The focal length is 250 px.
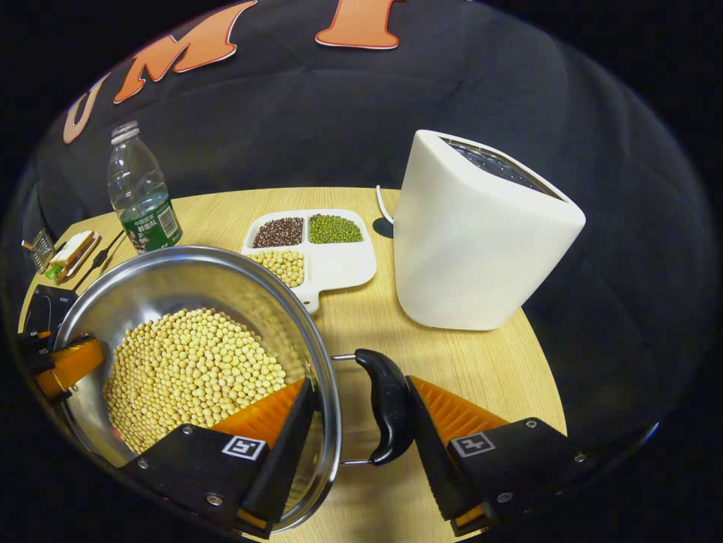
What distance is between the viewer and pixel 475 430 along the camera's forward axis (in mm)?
70

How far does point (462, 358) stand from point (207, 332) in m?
0.23

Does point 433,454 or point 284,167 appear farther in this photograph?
point 284,167

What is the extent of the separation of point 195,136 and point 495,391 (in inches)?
27.56

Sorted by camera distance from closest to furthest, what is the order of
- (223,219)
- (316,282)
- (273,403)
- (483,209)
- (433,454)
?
1. (433,454)
2. (273,403)
3. (483,209)
4. (316,282)
5. (223,219)

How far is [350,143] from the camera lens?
0.45 meters

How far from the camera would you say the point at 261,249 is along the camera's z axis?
267 mm

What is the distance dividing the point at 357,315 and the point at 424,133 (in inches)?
9.13

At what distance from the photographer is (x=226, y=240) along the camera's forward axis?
0.30 metres

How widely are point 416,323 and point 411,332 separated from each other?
1.3 cm

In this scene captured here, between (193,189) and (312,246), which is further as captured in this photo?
(193,189)

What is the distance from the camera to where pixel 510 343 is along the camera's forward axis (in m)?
0.21

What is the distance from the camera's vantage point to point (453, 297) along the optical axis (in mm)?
178

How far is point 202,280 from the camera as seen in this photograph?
0.570 ft

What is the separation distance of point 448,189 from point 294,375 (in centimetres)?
17.6

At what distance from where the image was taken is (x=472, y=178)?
0.401 feet

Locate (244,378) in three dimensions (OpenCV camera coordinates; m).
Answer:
(-0.091, 0.095, 0.155)

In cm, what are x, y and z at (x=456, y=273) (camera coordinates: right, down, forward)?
(6.8, 0.1, 16.3)

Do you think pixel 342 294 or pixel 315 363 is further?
pixel 342 294

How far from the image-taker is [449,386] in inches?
6.88

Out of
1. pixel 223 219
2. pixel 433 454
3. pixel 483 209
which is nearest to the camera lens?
pixel 433 454

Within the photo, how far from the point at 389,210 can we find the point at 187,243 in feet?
1.09

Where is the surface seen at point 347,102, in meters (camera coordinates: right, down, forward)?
(-0.024, -0.386, 0.371)
